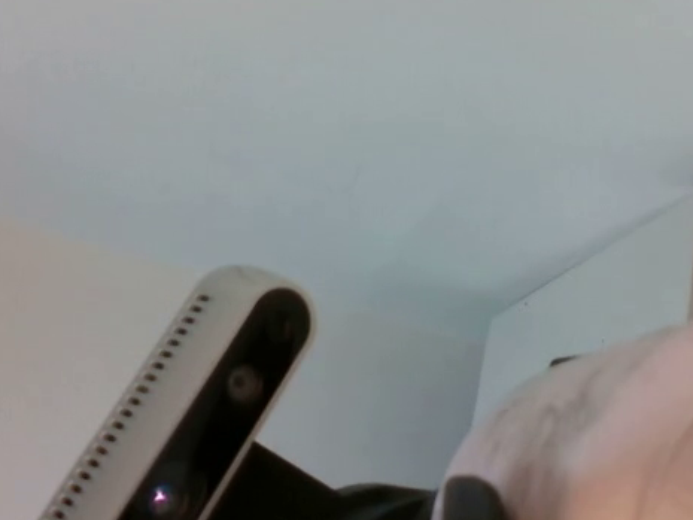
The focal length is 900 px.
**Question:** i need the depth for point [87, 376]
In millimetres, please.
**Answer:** 1430 mm

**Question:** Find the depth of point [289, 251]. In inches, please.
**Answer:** 51.4 in

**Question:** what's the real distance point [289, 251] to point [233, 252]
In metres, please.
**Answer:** 0.109 m

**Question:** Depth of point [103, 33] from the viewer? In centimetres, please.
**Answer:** 79.9 cm

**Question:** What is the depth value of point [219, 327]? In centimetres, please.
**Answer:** 21.5 cm

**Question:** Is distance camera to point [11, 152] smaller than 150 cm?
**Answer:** yes

